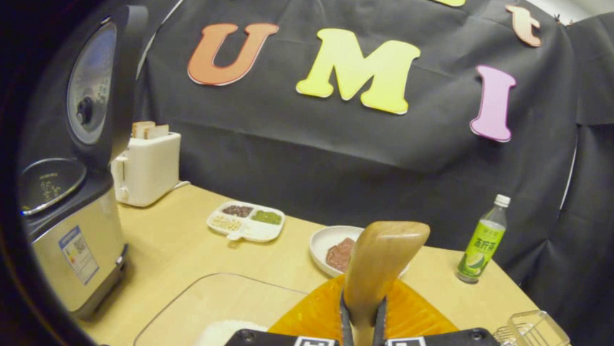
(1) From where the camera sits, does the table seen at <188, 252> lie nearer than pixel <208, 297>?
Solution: no
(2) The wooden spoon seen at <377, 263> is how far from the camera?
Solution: 3.3 inches
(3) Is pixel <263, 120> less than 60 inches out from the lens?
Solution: yes
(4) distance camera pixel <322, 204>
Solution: 28.3 inches
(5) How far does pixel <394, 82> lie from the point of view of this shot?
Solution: 25.3 inches
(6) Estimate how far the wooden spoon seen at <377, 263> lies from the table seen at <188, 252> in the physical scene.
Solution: 14.5 inches
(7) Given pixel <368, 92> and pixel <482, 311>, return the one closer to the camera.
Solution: pixel <482, 311>
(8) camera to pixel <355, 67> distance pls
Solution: 25.3 inches
